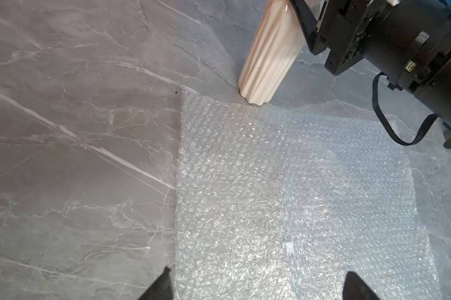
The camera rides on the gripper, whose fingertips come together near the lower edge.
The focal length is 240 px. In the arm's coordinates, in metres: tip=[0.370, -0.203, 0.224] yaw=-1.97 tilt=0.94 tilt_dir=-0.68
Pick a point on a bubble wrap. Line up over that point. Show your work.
Bubble wrap: pixel (297, 193)
Spot straight below the gripper: (197, 272)
Offset right in the picture ≈ 0.131 m
Offset up in the picture ≈ 0.096 m
Picture right, in the arm's axes = (cos(yaw), sin(yaw)) = (cos(-1.97), sin(-1.97)) = (-0.389, -0.921)
Picture up, in the arm's axes = (-sin(yaw), cos(yaw)) = (0.921, -0.389)
Move = offset right × picture right + offset up × picture up = 0.131 × (-0.389, -0.921) + 0.096 × (0.921, -0.389) = (0.037, -0.158) m
Goal = tip + move = (0.370, -0.203) + (0.037, -0.158) = (0.407, -0.361) m
Distance to move = √(0.037² + (-0.158)²) = 0.162 m
Already lined up (within 0.02 m)? 0.162 ≥ 0.02, so no
